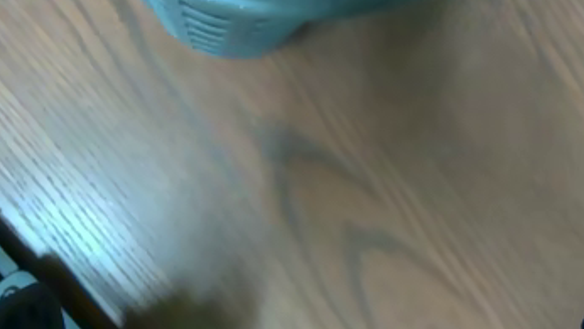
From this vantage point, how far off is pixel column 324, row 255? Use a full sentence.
The estimated depth of pixel column 324, row 255 from the camera is 40.5 cm.
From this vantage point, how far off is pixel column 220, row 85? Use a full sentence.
The estimated depth of pixel column 220, row 85 from the camera is 39.8 cm.
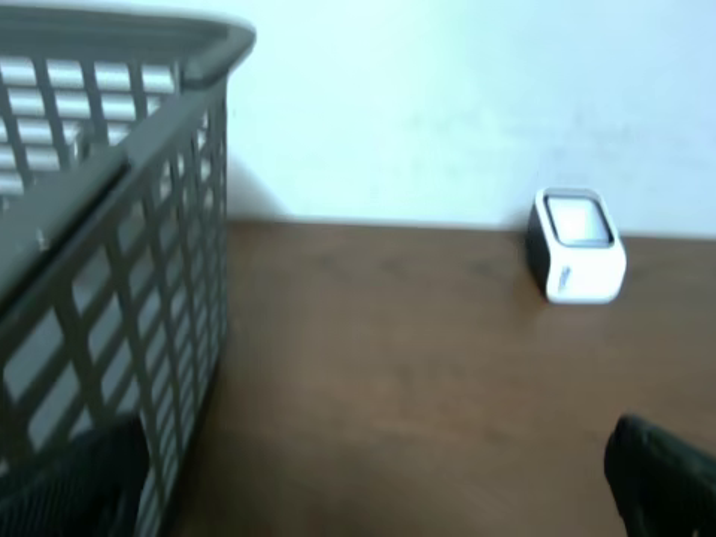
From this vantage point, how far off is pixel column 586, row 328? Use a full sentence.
The estimated depth of pixel column 586, row 328 from the camera is 51.2 cm.
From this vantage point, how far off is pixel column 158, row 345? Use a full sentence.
The estimated depth of pixel column 158, row 345 from the camera is 24.6 cm.
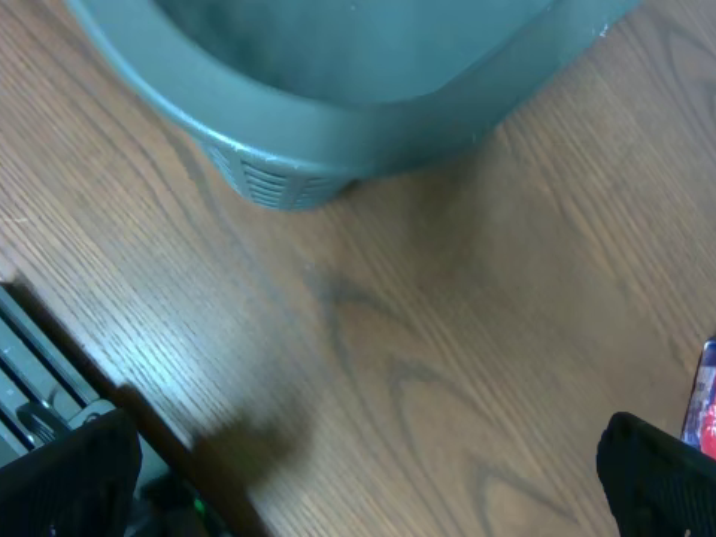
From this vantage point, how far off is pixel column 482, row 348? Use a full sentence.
The estimated depth of pixel column 482, row 348 from the camera is 42.3 cm.
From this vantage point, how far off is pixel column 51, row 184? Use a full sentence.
The estimated depth of pixel column 51, row 184 from the camera is 36.9 cm.
